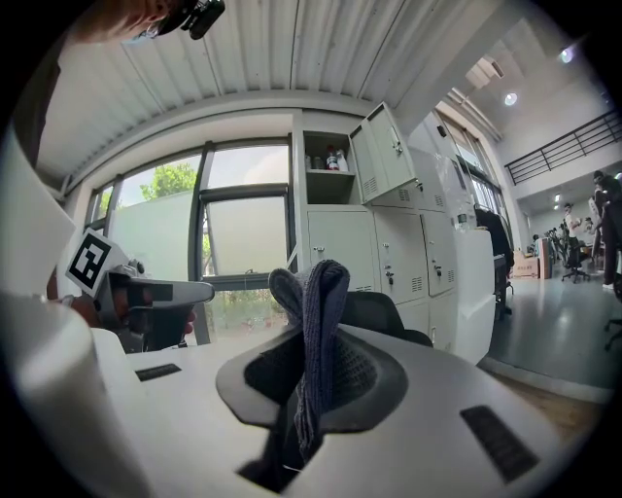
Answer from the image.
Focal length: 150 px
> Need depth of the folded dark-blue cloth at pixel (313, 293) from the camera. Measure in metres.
About 0.090 metres
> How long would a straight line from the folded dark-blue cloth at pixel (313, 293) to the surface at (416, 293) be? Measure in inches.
About 29.5 inches
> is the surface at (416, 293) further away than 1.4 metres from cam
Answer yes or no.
No
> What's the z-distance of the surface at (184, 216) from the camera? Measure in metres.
About 1.211 metres
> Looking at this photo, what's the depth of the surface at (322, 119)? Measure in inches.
About 49.0 inches
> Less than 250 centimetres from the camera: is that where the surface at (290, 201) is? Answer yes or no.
Yes
